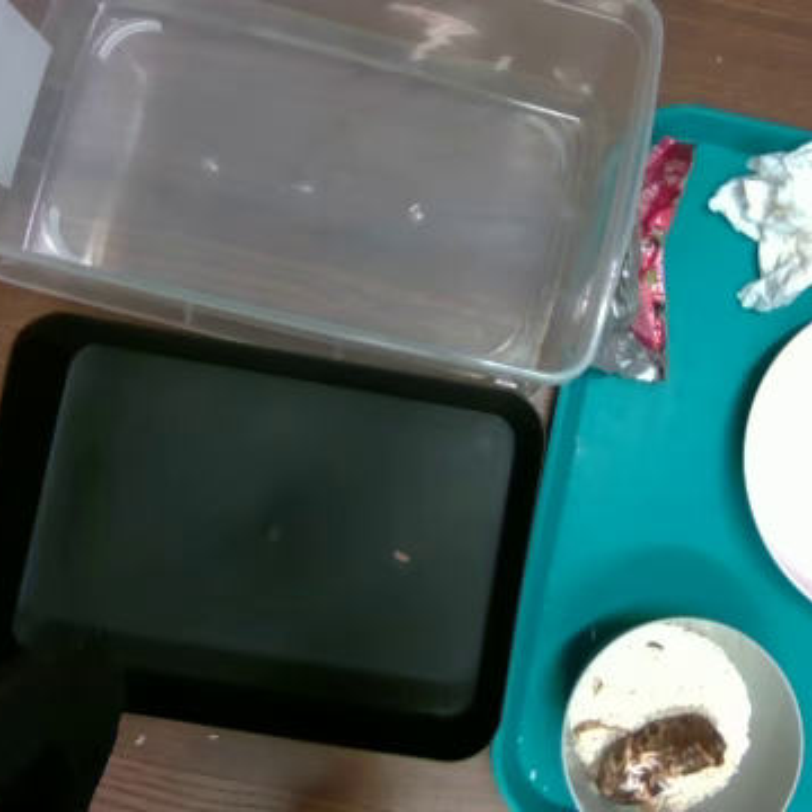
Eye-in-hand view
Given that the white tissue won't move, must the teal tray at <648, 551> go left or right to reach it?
right
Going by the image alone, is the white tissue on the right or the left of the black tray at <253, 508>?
right
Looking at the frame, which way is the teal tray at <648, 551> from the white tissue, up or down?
down
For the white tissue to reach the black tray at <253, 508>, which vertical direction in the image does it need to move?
down
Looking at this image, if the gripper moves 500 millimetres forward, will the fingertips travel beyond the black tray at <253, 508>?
yes
